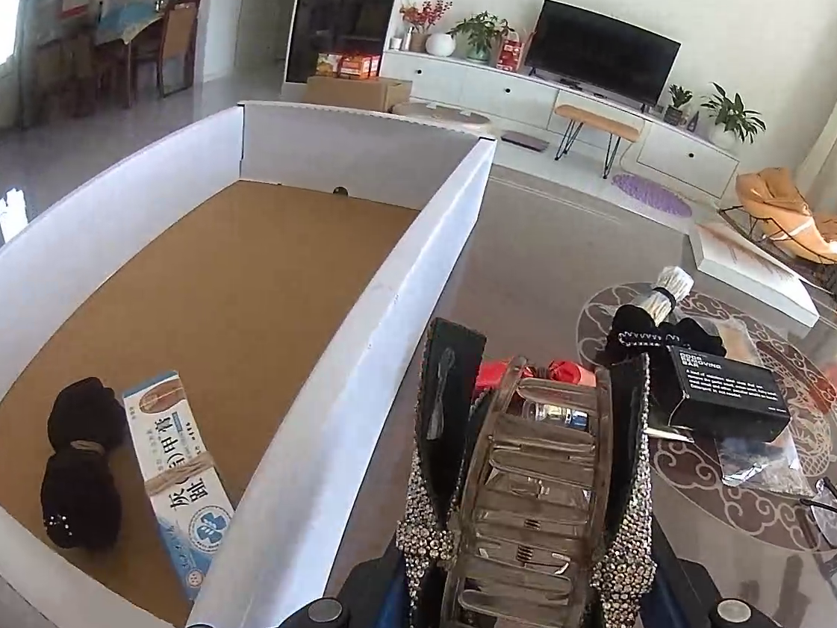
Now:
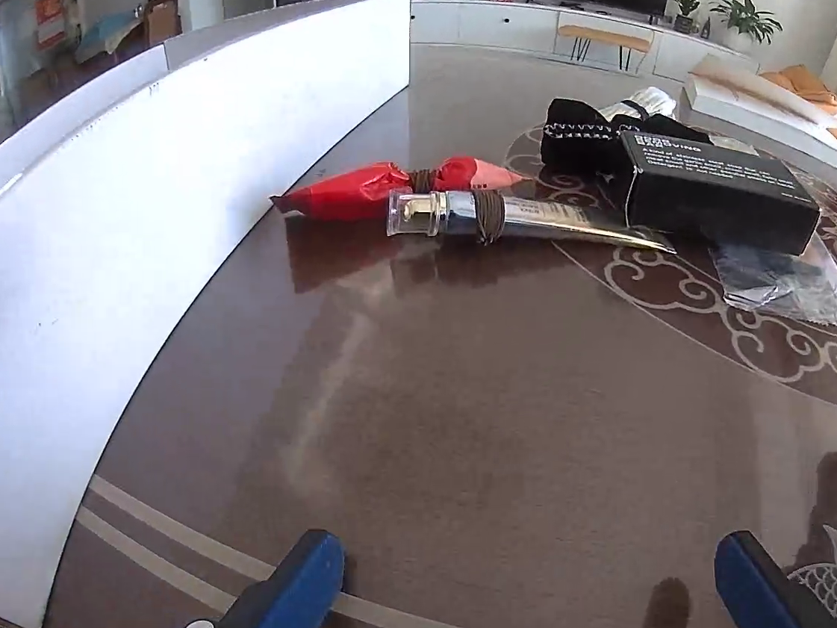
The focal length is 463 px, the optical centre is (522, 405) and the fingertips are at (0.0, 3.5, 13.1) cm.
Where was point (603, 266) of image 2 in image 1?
[652, 455]
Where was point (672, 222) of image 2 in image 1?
[695, 424]
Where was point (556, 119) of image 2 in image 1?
[625, 326]
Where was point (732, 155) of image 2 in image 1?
[739, 369]
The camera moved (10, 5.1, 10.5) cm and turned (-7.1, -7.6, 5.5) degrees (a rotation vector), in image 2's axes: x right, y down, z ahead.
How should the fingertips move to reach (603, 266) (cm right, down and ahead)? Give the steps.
Match in image 1: (652, 455)
Lens distortion: small
With the camera's turn undone = (652, 455) rotated by (7.1, 7.6, -5.5) degrees = (722, 382)
Shift in x = 722 - 603 = 119 px
Pixels from centre = 722 - 522 = 200 px
Depth = (focal length · move right - pixels from centre · move ahead) / shift = (463 · 10 - 200 · 10.5) / 119 = (4630 - 2100) / 119 = 2530 / 119 = 21.3 cm
Right of the camera ≈ 3.9 cm
Down from the camera ≈ -6.7 cm
From the fingertips = (right, down, depth) - fingertips = (3.9, -6.7, 21.3) - (0.0, 3.5, 13.1) = (3.9, -10.2, 8.2) cm
Between the fingers? no
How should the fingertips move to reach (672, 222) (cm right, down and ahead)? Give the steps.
Match in image 1: (695, 424)
Lens distortion: too large to triangulate
Depth ≈ 21.1 cm
Right of the camera ≈ 7.5 cm
Down from the camera ≈ -9.2 cm
From the fingertips = (right, down, depth) - fingertips = (7.5, -9.2, 21.1) - (0.0, 3.5, 13.1) = (7.5, -12.7, 8.0) cm
Between the fingers? no
